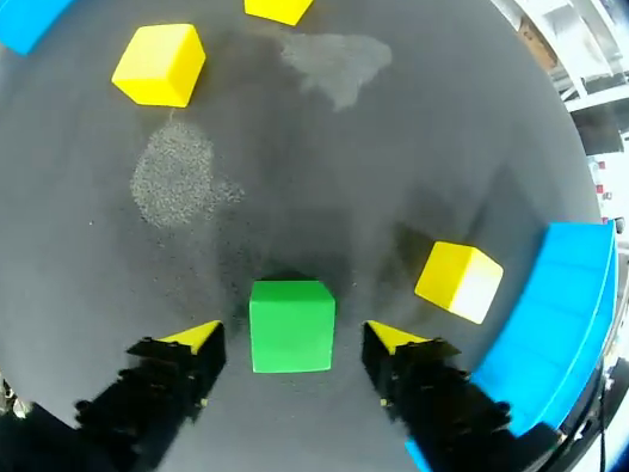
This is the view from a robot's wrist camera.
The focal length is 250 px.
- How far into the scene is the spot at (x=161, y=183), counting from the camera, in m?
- About 0.097 metres
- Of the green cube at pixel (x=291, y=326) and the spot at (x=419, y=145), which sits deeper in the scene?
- The spot at (x=419, y=145)
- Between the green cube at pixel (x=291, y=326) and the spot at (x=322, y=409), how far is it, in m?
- About 0.078 metres
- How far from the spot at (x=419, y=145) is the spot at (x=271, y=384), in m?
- About 0.142 metres
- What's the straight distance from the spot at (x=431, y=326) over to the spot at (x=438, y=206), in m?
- About 0.065 metres
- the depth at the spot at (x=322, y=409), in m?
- About 0.117 metres
